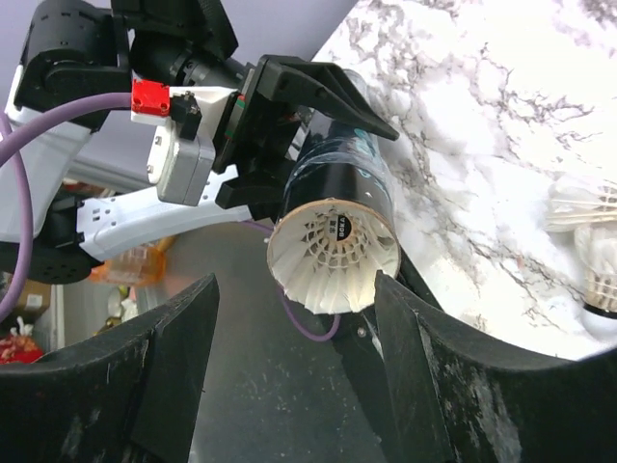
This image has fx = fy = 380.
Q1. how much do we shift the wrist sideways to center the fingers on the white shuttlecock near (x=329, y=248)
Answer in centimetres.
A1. right by 1.6cm

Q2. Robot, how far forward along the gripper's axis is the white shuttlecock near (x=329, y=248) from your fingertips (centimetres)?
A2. 4.2cm

